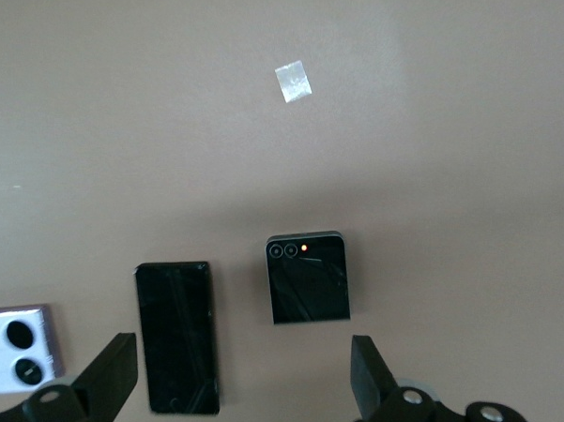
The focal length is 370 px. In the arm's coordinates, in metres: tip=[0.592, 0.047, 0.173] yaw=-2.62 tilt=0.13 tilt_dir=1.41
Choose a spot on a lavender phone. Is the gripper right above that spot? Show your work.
Lavender phone: pixel (14, 349)
Going straight down, the gripper lands at: (271, 240)
Error right in the picture ~ -0.260 m
Error up in the picture ~ -0.112 m
Picture right, in the arm's axes = (cos(yaw), sin(yaw)) = (cos(-2.62), sin(-2.62)) = (-0.867, -0.498)
Picture up, in the arm's axes = (-sin(yaw), cos(yaw)) = (0.498, -0.867)
Move = error right * picture right + error up * picture up = -0.260 * (-0.867, -0.498) + (-0.112) * (0.498, -0.867) = (0.170, 0.227) m
Target = tip + move = (0.592, 0.047) + (0.170, 0.227) = (0.762, 0.274) m
Length of the move = sqrt(0.170**2 + 0.227**2) = 0.284 m
Lined up (within 0.02 m)? 0.284 >= 0.02, so no
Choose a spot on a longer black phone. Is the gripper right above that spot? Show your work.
Longer black phone: pixel (178, 338)
Going straight down, the gripper lands at: (271, 240)
Error right in the picture ~ -0.092 m
Error up in the picture ~ -0.098 m
Picture right, in the arm's axes = (cos(yaw), sin(yaw)) = (cos(-2.62), sin(-2.62)) = (-0.867, -0.498)
Picture up, in the arm's axes = (-sin(yaw), cos(yaw)) = (0.498, -0.867)
Move = error right * picture right + error up * picture up = -0.092 * (-0.867, -0.498) + (-0.098) * (0.498, -0.867) = (0.031, 0.131) m
Target = tip + move = (0.592, 0.047) + (0.031, 0.131) = (0.623, 0.178) m
Length of the move = sqrt(0.031**2 + 0.131**2) = 0.135 m
Lined up (within 0.02 m)? 0.135 >= 0.02, so no
